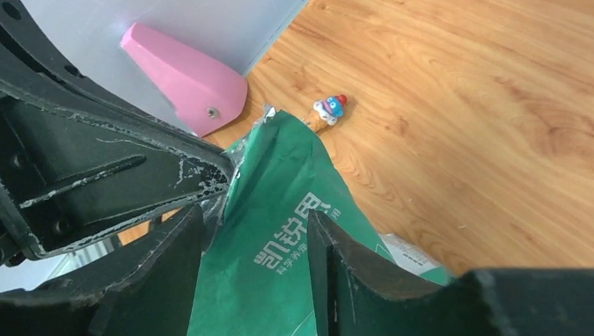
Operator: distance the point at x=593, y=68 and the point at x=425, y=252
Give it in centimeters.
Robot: around 26.7 cm
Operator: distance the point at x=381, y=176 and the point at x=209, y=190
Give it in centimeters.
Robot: around 37.5 cm
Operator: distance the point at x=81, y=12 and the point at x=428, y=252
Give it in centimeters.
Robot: around 54.3 cm
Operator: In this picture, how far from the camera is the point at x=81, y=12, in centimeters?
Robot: around 49.2 cm
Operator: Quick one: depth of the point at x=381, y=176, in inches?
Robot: around 19.5 in
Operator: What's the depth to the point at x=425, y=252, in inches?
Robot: around 17.0 in
